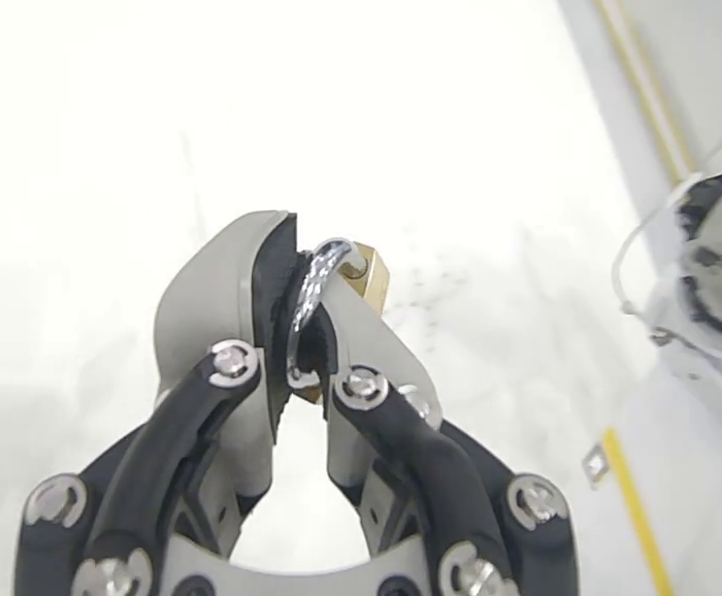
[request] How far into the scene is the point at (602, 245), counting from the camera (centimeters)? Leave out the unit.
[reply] 56.2
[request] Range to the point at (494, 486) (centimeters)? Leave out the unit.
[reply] 8.6
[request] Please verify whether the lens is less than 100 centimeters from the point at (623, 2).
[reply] no
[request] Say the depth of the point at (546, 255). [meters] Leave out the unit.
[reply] 0.480
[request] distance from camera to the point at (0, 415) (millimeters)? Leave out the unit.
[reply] 189
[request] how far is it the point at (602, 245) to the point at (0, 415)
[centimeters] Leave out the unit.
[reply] 56.7
